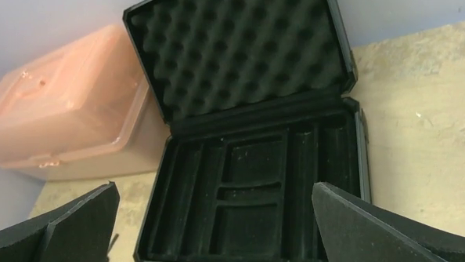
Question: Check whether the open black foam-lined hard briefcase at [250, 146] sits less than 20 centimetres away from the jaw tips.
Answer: no

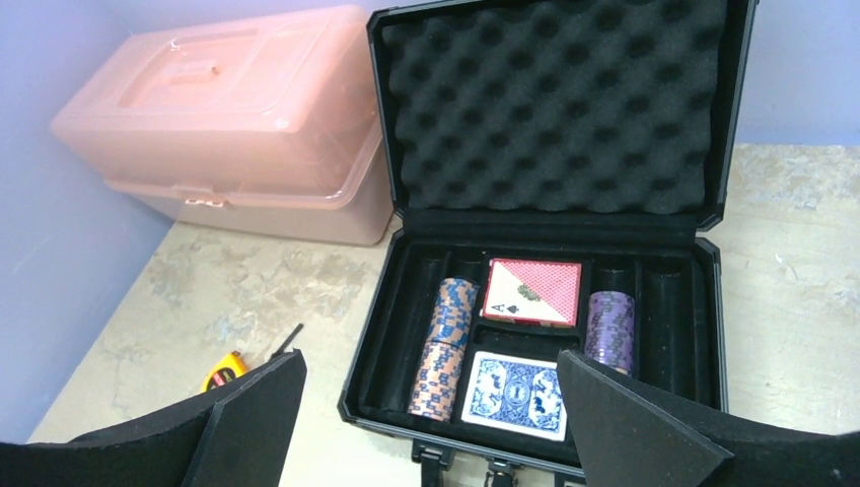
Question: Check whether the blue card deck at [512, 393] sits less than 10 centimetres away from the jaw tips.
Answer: no

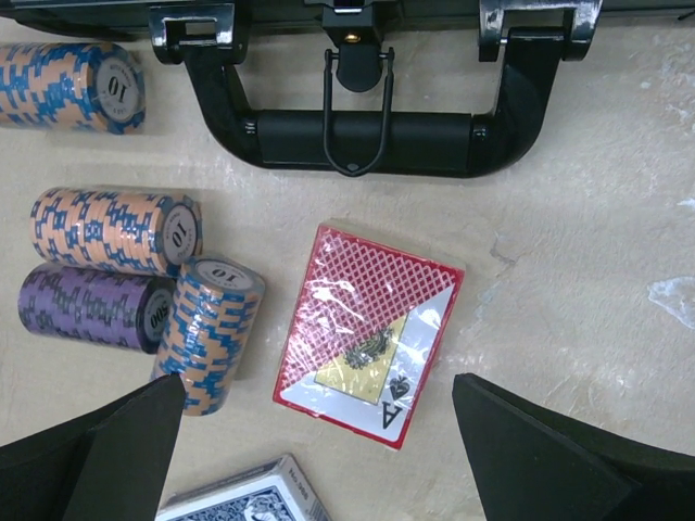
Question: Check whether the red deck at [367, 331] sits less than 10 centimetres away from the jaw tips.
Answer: yes

